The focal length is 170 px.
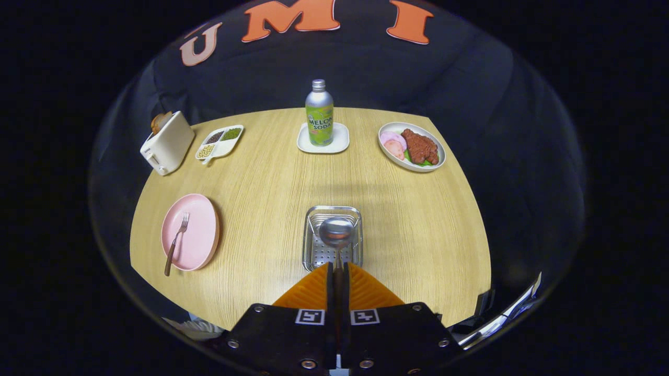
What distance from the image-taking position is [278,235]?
0.979 feet

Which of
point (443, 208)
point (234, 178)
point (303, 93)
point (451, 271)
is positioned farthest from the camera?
point (303, 93)

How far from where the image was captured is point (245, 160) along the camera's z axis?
401 millimetres

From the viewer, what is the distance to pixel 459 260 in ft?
0.885

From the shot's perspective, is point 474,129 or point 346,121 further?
point 474,129

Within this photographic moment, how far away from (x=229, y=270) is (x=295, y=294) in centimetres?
26.6

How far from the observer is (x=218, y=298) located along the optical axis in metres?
0.210

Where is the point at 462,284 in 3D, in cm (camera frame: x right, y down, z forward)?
(25.7, 21.6, 23.8)

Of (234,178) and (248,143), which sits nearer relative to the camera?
(234,178)

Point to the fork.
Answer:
(169, 260)

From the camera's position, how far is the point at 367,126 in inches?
19.15

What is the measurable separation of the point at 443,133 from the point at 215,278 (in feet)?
3.415

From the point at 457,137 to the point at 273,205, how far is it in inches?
35.09

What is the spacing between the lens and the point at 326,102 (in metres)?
0.300

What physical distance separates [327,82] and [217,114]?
0.579 meters

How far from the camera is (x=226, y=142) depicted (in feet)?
1.373

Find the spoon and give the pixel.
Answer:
(337, 232)

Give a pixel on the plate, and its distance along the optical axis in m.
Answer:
(201,230), 0.281 m

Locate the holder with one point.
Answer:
[314,250]

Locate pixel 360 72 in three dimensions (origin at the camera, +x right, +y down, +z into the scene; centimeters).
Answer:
(7.7, -50.8, 46.0)

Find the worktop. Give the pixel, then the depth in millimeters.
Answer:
[261, 177], 371 millimeters

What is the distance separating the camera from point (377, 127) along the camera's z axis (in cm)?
48.6
